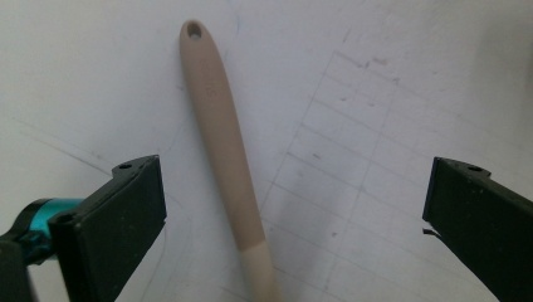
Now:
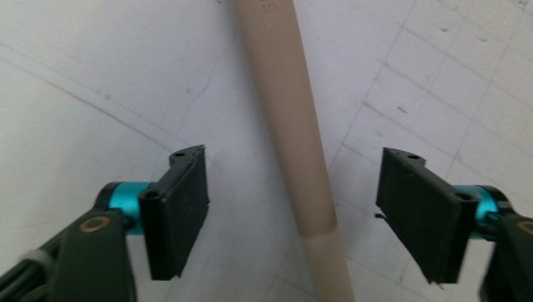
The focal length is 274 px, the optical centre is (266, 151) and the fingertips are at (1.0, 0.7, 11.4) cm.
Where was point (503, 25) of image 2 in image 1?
[384, 95]
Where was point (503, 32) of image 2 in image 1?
[384, 99]
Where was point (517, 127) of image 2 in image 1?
[404, 164]
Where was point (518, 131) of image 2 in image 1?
[405, 167]
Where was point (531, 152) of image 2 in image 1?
[417, 182]
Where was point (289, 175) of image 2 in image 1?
[229, 205]
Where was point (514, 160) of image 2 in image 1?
[405, 188]
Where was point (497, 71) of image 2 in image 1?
[384, 125]
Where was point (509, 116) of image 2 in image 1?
[397, 157]
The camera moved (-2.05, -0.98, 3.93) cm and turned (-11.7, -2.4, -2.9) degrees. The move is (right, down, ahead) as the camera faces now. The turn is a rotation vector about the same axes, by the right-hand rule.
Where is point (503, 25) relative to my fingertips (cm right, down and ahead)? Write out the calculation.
In image 1: (384, 95)
Lens distortion: small
With the camera's turn undone = (384, 95) rotated by (11.7, 2.4, 2.9) degrees = (411, 39)
Shift in x = 411 − 503 = -92 px
Pixels from centre = 411 − 266 = 145 px
Depth = (focal length × move right − pixels from centre × move ahead) / shift = (274 × (-2.05) − 145 × 3.93) / (-92) = (-561.7 − 569.85) / (-92) = -1131.55 / (-92) = 12.3 cm
Right of the camera = (x − centre x) × depth / focal length = (503 − 266) × 12.3 / 274 = 10.6 cm
Down from the camera = (y − centre y) × depth / focal length = (25 − 151) × 12.3 / 274 = -5.7 cm
From the fingertips = (right, down, depth) − fingertips = (10.6, -5.7, 12.3) − (1.0, 0.7, 11.4) = (9.6, -6.4, 0.9) cm
Is that point where the fingertips would close? no
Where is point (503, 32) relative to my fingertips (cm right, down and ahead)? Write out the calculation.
In image 1: (384, 99)
Lens distortion: small
With the camera's turn undone = (384, 99) rotated by (11.7, 2.4, 2.9) degrees = (410, 43)
Shift in x = 410 − 503 = -93 px
Pixels from centre = 410 − 266 = 144 px
Depth = (focal length × move right − pixels from centre × move ahead) / shift = (274 × (-2.05) − 144 × 3.93) / (-93) = (-561.7 − 565.92) / (-93) = -1127.62 / (-93) = 12.1 cm
Right of the camera = (x − centre x) × depth / focal length = (503 − 266) × 12.1 / 274 = 10.5 cm
Down from the camera = (y − centre y) × depth / focal length = (32 − 151) × 12.1 / 274 = -5.3 cm
From the fingertips = (right, down, depth) − fingertips = (10.5, -5.3, 12.1) − (1.0, 0.7, 11.4) = (9.5, -6.0, 0.7) cm
Is that point where the fingertips would close? no
